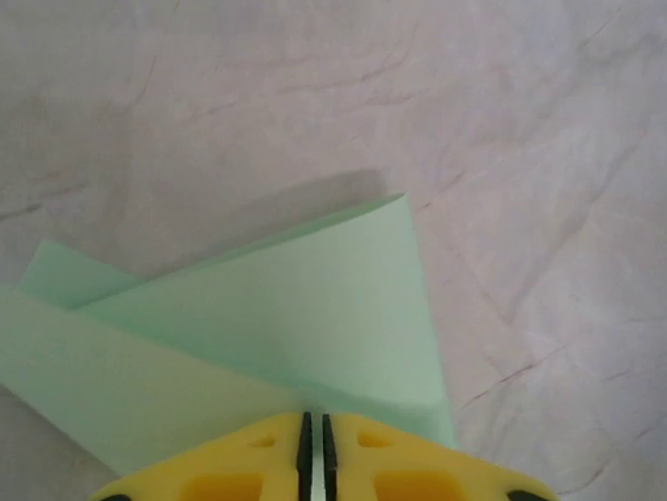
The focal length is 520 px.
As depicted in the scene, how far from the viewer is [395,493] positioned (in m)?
0.071

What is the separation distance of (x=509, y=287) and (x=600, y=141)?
0.049 metres

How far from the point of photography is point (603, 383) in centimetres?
15.9

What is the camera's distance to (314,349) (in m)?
0.102

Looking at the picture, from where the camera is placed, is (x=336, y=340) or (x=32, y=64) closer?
(x=32, y=64)

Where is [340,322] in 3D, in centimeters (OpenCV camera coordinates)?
(0.1, 1.4, 10.4)

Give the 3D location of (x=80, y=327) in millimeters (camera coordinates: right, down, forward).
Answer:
(-41, 13, 82)

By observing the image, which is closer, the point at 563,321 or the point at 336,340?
the point at 336,340

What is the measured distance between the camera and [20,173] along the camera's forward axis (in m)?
0.075

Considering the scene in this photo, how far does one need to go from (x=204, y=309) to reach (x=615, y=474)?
5.96 inches

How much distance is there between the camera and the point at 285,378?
10.0cm

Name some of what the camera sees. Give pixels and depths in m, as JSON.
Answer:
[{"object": "green paper", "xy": [283, 323], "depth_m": 0.099}]

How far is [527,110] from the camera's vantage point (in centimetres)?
12.6

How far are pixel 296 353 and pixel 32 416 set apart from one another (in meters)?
0.046

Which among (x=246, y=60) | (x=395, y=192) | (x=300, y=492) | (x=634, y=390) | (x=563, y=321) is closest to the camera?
(x=300, y=492)

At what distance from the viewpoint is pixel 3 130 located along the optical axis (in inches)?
2.89

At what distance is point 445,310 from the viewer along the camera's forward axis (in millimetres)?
122

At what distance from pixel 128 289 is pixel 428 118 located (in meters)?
0.071
